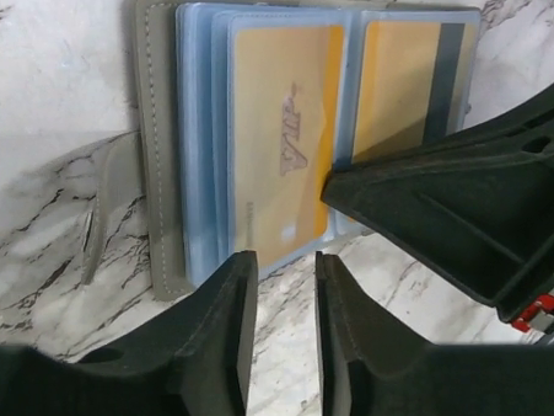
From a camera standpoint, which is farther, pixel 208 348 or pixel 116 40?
pixel 116 40

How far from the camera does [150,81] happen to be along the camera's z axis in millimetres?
151

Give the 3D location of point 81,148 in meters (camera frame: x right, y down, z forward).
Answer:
(-0.058, -0.018, 0.147)

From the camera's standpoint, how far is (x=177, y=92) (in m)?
0.155

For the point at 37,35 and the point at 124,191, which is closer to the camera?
the point at 37,35

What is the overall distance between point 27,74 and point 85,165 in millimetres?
30

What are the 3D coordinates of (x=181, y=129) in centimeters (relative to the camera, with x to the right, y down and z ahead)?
(-3.1, -2.5, 15.9)

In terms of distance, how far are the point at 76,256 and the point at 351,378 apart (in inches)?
4.92

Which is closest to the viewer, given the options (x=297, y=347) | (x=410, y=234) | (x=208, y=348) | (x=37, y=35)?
(x=208, y=348)

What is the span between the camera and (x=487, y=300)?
0.185 meters

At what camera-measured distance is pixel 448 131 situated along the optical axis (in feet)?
0.758

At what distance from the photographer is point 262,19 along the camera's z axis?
148 mm

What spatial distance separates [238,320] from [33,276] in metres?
0.077

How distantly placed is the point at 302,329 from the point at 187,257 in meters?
0.086

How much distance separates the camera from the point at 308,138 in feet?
0.590

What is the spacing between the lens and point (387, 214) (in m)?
0.191

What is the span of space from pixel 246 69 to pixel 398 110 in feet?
0.269

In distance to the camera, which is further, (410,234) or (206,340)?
(410,234)

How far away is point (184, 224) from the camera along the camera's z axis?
17.0 cm

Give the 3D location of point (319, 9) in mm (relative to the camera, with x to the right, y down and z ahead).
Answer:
(15, -69, 166)

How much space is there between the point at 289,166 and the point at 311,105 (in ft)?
0.078

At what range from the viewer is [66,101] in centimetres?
14.1

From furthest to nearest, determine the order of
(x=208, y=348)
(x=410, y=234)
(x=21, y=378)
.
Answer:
(x=410, y=234) > (x=208, y=348) > (x=21, y=378)
